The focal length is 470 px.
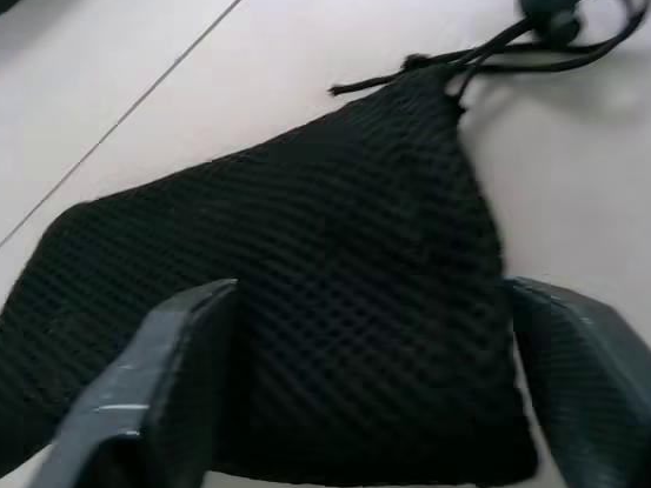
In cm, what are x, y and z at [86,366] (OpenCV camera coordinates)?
(-5.9, 3.0, 11.2)

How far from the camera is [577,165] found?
11.7 cm

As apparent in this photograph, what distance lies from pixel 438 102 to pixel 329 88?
0.133ft

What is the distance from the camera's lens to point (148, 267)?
126 mm

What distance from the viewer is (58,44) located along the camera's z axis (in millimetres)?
217

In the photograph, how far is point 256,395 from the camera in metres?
0.092

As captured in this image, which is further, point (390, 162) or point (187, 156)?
point (187, 156)

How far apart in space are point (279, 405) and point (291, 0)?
0.143 m

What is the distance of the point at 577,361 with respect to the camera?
70 millimetres

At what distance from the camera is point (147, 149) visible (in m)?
0.174

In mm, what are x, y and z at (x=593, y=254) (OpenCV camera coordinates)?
(63, 2, 108)

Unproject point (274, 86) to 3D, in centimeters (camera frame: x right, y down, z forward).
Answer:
(-1.7, -5.3, 15.9)

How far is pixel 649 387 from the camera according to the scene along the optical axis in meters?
0.060

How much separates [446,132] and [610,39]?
0.052 m

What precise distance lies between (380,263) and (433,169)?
0.026 meters

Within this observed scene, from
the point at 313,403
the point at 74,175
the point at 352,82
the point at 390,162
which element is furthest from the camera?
the point at 74,175

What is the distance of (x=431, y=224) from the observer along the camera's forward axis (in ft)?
0.324

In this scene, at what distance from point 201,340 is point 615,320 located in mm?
66

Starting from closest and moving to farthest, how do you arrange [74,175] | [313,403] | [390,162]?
[313,403] → [390,162] → [74,175]

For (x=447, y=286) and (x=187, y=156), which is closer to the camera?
(x=447, y=286)

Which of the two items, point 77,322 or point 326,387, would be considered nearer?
point 326,387

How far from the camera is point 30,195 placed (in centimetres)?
19.8

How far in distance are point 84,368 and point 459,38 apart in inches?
5.34
